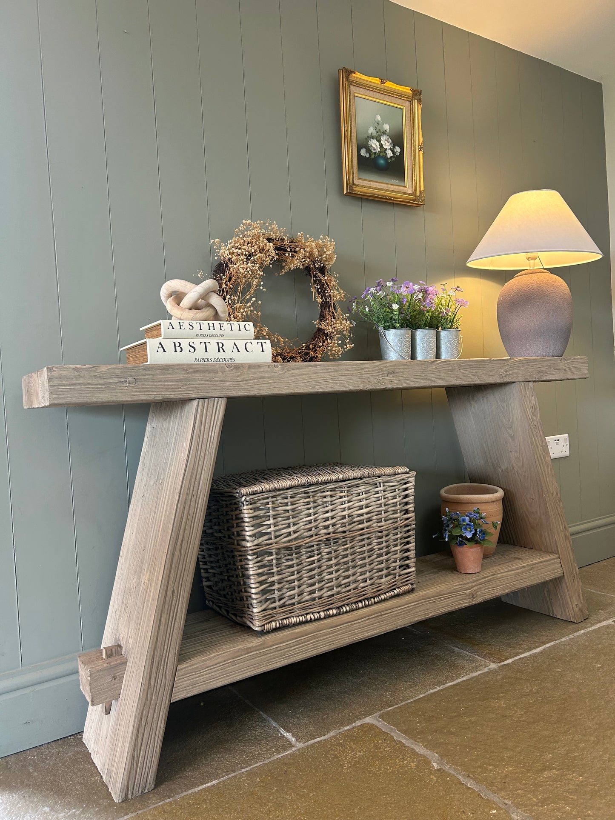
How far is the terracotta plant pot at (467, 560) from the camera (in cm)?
168.1
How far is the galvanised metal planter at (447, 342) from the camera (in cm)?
177.8
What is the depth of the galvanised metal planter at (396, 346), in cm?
171.9
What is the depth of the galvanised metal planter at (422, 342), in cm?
174.2
